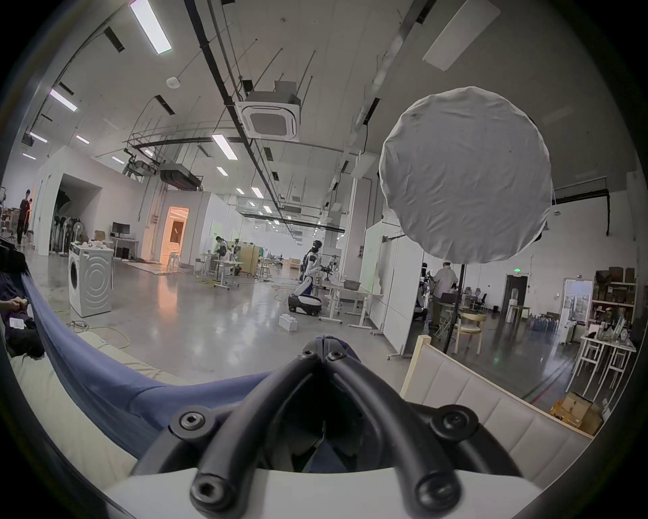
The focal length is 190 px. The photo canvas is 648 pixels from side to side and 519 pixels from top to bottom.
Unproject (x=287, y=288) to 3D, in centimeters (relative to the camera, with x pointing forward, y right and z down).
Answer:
(627.6, -122.4, 96.4)

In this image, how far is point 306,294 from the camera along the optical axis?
411.0 cm

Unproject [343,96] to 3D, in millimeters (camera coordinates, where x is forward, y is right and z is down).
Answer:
(3505, 467, -3941)

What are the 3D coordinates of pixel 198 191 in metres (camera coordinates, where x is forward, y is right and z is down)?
(5.964, -4.787, -2.607)

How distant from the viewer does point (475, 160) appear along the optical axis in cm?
53.7

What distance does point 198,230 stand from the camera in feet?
19.41

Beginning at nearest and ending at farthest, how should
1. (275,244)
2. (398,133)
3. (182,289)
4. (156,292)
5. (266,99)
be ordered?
(398,133) < (266,99) < (156,292) < (182,289) < (275,244)

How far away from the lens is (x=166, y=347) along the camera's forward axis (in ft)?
4.80

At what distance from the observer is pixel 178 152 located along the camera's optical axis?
496.1 cm

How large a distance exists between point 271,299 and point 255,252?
2.90 metres

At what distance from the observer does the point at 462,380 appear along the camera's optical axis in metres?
0.49

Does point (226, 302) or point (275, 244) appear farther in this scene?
point (275, 244)

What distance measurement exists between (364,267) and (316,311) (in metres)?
1.44

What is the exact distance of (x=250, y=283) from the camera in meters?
6.09

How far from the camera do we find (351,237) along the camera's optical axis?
5.83 meters

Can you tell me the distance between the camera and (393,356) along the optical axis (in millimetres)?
2354

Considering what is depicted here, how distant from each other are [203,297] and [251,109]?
12.264 ft

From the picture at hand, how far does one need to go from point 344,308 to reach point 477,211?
4.52 metres

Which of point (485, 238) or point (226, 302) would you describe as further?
point (226, 302)

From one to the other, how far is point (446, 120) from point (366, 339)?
311.8 centimetres

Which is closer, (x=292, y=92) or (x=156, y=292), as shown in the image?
(x=292, y=92)

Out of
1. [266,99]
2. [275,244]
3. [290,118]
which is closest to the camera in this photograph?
[266,99]

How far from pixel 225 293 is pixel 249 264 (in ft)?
8.74
